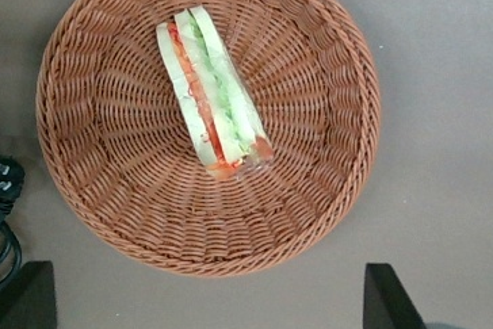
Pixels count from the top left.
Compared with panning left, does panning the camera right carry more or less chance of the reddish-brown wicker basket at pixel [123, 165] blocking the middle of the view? less
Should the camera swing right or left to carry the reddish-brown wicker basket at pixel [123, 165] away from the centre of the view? right
